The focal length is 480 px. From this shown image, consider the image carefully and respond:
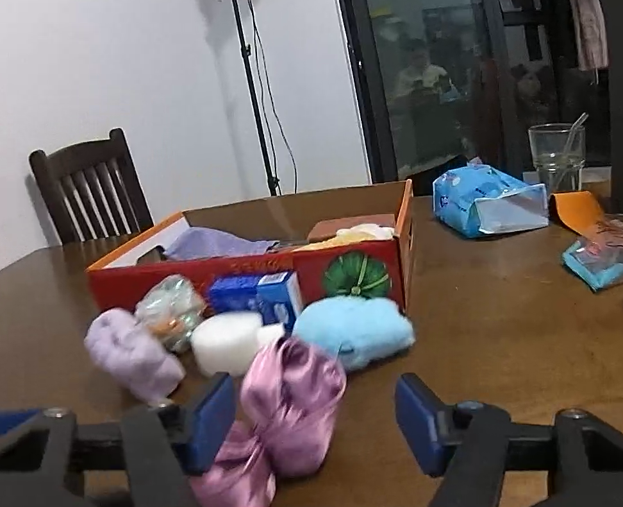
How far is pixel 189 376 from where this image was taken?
362 millimetres

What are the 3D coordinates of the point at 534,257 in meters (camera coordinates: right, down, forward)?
(0.227, 0.002, 0.450)

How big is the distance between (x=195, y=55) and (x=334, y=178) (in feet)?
2.64

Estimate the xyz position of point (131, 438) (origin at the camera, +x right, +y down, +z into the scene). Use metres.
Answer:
(-0.035, 0.036, 0.083)

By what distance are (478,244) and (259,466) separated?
379 mm

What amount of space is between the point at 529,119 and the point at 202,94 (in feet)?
8.01

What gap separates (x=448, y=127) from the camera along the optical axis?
202.2 centimetres

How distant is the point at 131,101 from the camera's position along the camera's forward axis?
143.2cm

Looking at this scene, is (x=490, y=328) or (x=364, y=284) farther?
(x=364, y=284)

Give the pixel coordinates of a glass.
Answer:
(554,154)

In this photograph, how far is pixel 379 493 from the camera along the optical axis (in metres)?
0.22

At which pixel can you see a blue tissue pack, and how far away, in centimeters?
(487,199), 50.7 centimeters

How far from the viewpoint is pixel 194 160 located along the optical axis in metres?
1.80

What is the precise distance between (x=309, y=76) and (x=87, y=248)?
133.8 centimetres

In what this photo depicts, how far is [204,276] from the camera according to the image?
416mm

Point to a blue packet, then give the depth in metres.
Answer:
(257, 295), 0.381 metres

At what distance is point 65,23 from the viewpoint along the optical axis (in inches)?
44.00

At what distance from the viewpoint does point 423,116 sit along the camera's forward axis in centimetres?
202.3

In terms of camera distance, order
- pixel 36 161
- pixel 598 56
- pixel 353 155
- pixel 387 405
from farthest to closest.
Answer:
pixel 598 56, pixel 353 155, pixel 36 161, pixel 387 405

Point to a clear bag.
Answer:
[170, 309]

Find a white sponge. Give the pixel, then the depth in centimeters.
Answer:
(225, 341), 34.9 centimeters

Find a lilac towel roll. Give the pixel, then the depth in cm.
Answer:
(132,352), 31.5 cm

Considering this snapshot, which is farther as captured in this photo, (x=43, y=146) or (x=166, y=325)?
(x=43, y=146)
